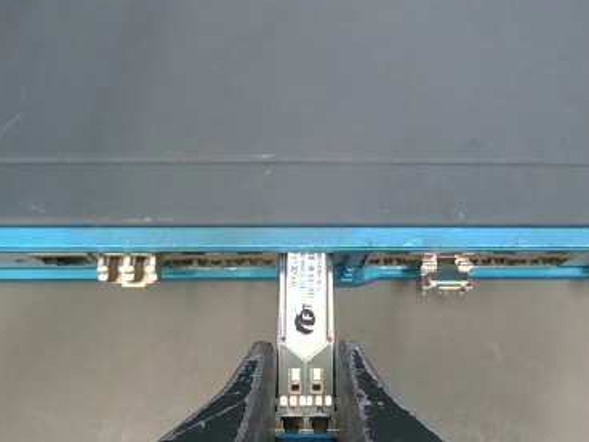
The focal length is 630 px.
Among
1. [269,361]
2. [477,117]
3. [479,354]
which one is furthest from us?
[479,354]

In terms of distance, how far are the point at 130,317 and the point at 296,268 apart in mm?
62

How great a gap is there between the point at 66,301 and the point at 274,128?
0.268ft

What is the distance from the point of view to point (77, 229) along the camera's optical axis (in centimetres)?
14.6

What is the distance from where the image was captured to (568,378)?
0.579ft

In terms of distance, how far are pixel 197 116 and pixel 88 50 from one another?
3.3 centimetres

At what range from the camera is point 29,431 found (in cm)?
17.1

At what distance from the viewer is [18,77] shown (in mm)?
158

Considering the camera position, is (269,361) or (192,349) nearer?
(269,361)

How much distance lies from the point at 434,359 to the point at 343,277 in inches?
1.42

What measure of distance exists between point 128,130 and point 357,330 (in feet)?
0.273

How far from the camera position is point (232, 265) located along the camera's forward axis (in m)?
0.174

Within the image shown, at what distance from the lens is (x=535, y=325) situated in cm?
18.2

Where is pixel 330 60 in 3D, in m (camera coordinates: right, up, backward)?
(0.009, 0.040, -0.161)

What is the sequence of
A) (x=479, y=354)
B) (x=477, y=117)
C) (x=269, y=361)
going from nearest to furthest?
(x=269, y=361) < (x=477, y=117) < (x=479, y=354)

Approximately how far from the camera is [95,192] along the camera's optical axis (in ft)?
0.488

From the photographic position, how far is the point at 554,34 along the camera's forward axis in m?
0.164

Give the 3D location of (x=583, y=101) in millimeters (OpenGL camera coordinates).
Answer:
(73, 30, -158)

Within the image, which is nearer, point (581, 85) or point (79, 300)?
point (581, 85)

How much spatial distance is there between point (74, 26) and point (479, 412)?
149mm

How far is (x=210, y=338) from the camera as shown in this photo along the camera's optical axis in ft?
0.591

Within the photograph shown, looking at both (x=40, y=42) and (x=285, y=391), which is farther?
(x=40, y=42)

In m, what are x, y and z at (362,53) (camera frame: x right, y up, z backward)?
(0.017, 0.042, -0.161)
